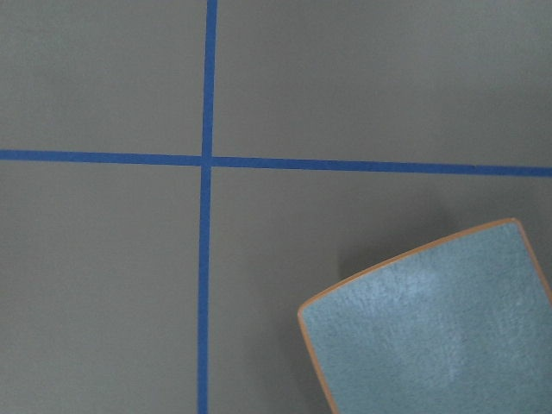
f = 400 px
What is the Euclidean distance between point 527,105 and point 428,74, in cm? 10.1 cm.
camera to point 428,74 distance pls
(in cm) 39.1 cm.
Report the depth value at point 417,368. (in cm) 31.2 cm.
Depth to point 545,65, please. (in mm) 390 mm.
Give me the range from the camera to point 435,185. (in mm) 388 mm.
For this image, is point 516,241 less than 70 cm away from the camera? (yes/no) Yes.
